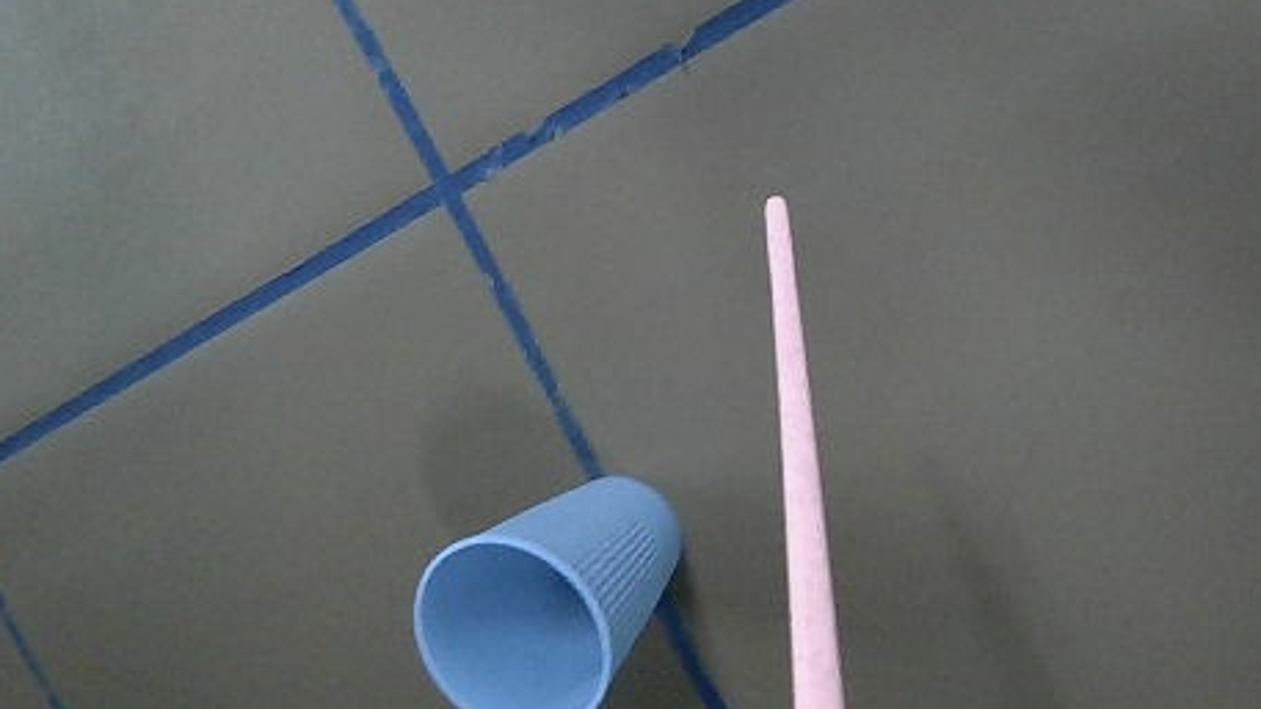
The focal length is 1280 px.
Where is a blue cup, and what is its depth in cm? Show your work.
Position in the image: (536, 608)
Opposite edges: (456, 543), (629, 641)
Size in the image = √((629 - 456)² + (641 - 543)²) = 199 px
Real size ≈ 7.8 cm
Depth = focal length × real size / size in the image = 1280 × 7.8 / 199 = 50.2 cm
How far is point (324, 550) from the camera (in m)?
0.642
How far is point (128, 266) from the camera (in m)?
0.641
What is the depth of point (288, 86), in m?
0.582
